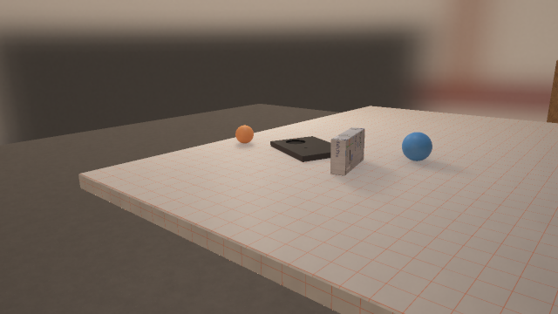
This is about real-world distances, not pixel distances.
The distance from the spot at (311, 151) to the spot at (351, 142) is 12.6cm.
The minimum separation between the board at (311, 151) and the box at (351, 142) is 2.2cm.
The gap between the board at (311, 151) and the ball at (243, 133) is 4.9cm.
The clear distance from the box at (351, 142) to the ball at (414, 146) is 7.3cm.
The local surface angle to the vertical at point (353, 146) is 0 deg.
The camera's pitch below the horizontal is 15 deg.
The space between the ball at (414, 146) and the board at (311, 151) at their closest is 10.4cm.
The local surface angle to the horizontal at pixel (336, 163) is 90 deg.
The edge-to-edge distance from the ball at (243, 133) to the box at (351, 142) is 24.8cm.
